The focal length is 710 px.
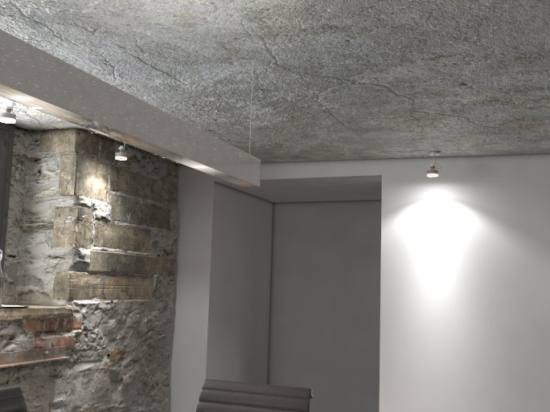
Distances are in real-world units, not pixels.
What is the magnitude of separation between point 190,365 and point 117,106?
3782 mm

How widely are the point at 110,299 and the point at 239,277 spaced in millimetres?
1532

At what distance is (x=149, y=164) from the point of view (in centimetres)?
507

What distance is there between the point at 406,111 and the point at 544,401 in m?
2.15

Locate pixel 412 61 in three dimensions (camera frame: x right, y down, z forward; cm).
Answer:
(55, -58, 288)

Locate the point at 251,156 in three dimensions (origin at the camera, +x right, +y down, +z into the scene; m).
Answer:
(-0.09, -0.20, 2.79)

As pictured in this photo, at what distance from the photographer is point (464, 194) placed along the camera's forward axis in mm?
4835

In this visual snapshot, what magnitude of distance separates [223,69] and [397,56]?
2.44 ft

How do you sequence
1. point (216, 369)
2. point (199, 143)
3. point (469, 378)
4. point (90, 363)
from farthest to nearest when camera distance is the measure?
point (216, 369) → point (469, 378) → point (90, 363) → point (199, 143)

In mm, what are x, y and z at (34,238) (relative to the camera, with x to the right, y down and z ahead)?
(-1467, 201, 4308)

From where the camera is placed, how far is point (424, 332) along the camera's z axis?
4.82 metres

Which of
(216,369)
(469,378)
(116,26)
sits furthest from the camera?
(216,369)

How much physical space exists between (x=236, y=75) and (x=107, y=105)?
136cm

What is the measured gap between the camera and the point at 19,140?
4325 mm

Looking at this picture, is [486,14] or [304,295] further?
[304,295]

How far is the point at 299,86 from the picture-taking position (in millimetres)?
3276

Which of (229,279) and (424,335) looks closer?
(424,335)

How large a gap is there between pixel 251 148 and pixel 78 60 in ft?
6.41

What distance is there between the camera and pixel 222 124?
4102 millimetres

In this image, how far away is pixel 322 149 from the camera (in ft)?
15.7

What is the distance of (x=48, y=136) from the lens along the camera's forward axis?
437 cm

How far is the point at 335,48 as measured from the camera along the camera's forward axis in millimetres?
2744

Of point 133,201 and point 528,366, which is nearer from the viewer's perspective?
point 528,366
